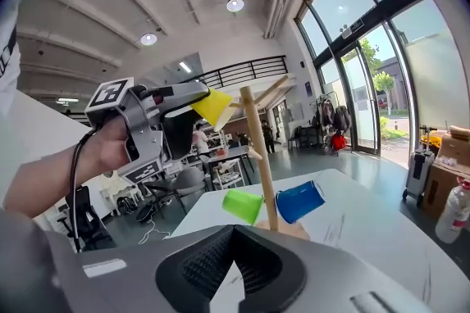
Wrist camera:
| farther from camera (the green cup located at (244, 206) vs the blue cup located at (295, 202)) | the green cup |
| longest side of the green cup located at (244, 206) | 7.8cm |
